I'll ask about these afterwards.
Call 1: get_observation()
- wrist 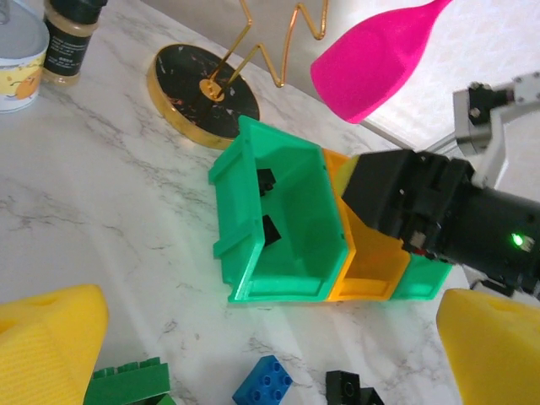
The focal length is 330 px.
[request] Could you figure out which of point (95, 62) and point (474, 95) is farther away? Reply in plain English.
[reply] Between point (95, 62) and point (474, 95), the object deeper in the scene is point (95, 62).
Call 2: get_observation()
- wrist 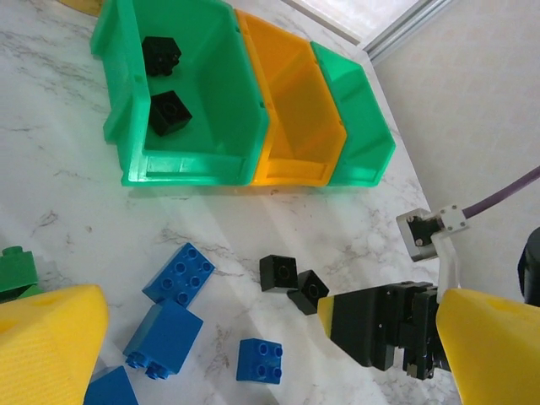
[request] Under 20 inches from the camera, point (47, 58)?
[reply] Yes
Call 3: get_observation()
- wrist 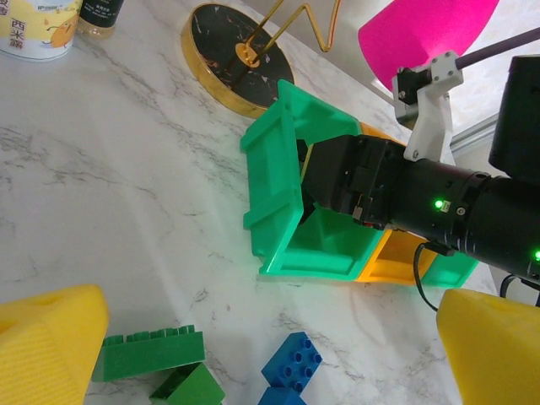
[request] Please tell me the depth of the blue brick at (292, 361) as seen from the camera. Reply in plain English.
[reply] The blue brick at (292, 361) is at a depth of 10.9 inches.
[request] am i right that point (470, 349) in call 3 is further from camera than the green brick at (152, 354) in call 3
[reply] No
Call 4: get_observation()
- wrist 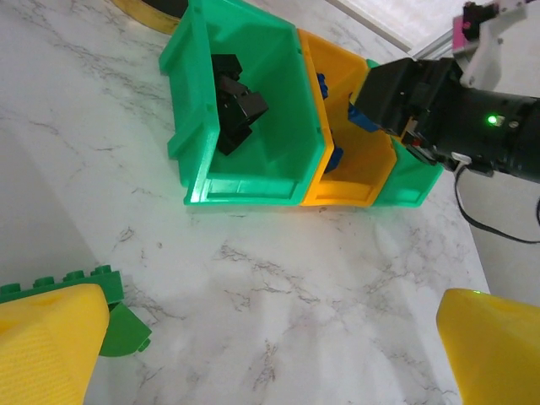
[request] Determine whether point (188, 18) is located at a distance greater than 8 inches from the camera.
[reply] Yes
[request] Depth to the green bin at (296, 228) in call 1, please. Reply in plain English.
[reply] The camera depth at the green bin at (296, 228) in call 1 is 16.0 inches.
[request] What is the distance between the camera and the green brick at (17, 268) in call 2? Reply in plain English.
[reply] The distance from the camera to the green brick at (17, 268) in call 2 comes out to 7.1 inches.
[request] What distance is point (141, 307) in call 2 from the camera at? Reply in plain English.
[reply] The estimated depth of point (141, 307) in call 2 from the camera is 9.6 inches.
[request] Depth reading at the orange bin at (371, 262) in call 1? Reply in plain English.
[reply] The depth of the orange bin at (371, 262) in call 1 is 17.8 inches.
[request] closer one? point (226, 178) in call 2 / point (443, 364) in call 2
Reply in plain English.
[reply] Of point (226, 178) in call 2 and point (443, 364) in call 2, the camera is closer to point (443, 364) in call 2.
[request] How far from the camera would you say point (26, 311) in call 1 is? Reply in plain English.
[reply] The distance between the lens and point (26, 311) in call 1 is 2.8 inches.
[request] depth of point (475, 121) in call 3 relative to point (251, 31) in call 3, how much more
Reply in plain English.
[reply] Depth-wise, point (475, 121) in call 3 exceeds point (251, 31) in call 3 by 14.2 inches.
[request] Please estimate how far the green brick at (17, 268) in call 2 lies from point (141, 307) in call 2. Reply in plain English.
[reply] The segment joining the green brick at (17, 268) in call 2 and point (141, 307) in call 2 has a length of 3.5 inches.
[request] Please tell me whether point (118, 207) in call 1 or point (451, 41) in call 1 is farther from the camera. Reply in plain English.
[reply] For point (118, 207) in call 1 versus point (451, 41) in call 1, the deeper object is point (451, 41) in call 1.
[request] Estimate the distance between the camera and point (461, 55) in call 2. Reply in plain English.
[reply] The depth of point (461, 55) in call 2 is 26.5 inches.
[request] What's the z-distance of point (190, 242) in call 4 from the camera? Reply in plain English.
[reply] Relative to the camera, point (190, 242) in call 4 sits at a depth of 11.0 inches.
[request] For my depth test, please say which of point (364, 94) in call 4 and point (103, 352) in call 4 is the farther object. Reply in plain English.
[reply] Checking point (364, 94) in call 4 against point (103, 352) in call 4, the farther from the camera turns out to be point (364, 94) in call 4.
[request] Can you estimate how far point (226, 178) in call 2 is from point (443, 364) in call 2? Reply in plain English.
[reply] The straight-line distance between point (443, 364) in call 2 and point (226, 178) in call 2 is 8.8 inches.
